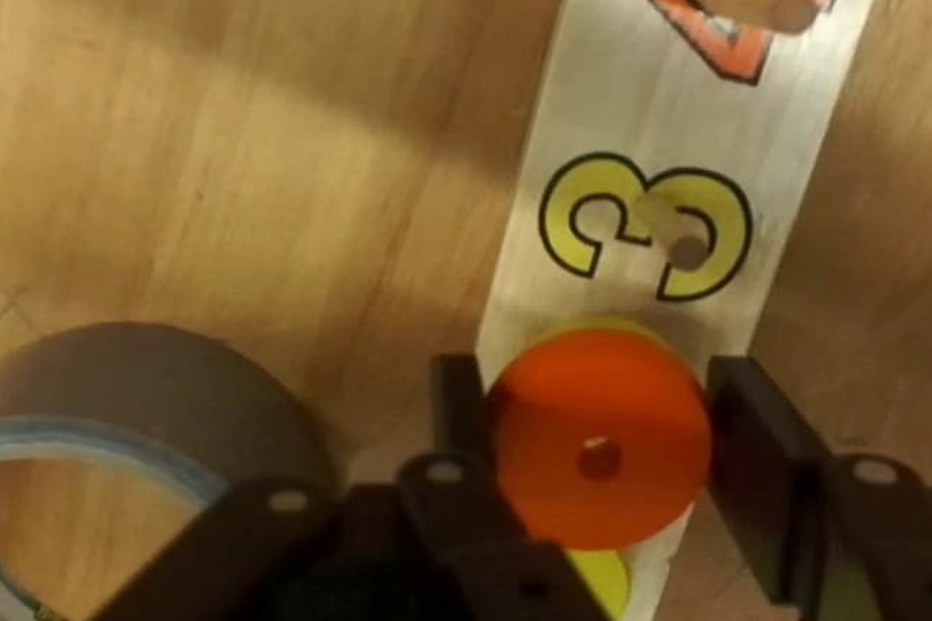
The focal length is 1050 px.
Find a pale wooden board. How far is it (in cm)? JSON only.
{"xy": [635, 99], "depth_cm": 20.8}
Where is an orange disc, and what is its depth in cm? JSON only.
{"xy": [597, 393], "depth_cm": 16.1}
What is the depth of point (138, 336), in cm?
22.3
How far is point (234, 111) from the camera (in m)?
0.21
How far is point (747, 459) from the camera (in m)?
0.15
